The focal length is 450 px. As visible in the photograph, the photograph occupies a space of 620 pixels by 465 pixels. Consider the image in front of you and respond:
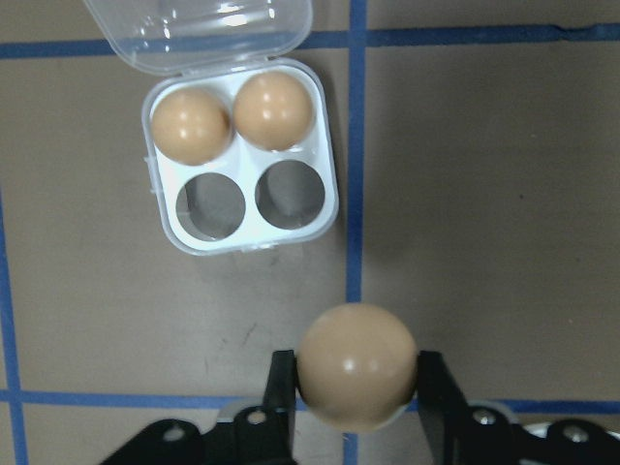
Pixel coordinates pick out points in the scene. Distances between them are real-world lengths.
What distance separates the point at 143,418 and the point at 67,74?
233 mm

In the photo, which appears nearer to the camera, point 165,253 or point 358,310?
point 358,310

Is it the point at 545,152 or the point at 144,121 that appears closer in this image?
the point at 144,121

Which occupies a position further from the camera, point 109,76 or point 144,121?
point 109,76

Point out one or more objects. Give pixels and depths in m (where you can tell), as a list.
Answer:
- brown egg [357, 364]: 0.131 m
- small clear-plastic egg tray [243, 237]

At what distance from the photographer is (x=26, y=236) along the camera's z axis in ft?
0.971

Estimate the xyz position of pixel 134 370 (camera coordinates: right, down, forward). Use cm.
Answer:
(-12.4, 9.4, 30.7)

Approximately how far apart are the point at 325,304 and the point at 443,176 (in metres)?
0.110

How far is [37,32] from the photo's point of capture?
27.4cm

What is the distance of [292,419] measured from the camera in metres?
0.131

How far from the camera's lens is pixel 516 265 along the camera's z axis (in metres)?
0.282

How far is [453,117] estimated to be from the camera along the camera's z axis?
0.270 m

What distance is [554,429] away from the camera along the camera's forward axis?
0.340ft

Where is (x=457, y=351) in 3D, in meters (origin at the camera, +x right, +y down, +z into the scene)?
(0.094, 0.078, 0.293)

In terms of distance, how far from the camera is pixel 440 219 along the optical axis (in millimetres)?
280

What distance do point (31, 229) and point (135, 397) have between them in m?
0.133

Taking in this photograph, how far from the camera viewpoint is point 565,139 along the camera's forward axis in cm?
26.9

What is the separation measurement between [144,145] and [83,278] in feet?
0.324
